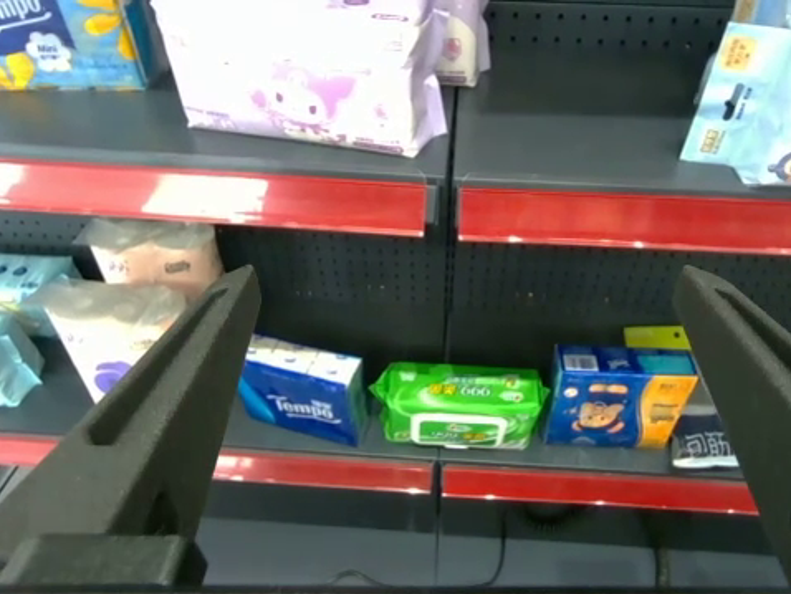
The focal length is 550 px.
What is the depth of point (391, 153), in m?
0.422
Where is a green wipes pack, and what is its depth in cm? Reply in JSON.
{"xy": [457, 406], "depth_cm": 62.3}
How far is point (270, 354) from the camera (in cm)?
60.3
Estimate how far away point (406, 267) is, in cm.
77.4
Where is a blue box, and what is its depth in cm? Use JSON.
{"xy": [300, 381], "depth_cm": 59.2}
